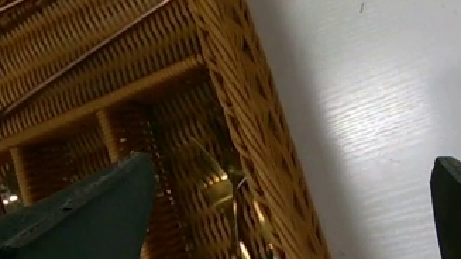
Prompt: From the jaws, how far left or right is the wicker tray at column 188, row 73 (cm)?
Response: left 7.1 centimeters

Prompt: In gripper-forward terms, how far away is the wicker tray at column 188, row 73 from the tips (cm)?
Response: 15.0 centimeters

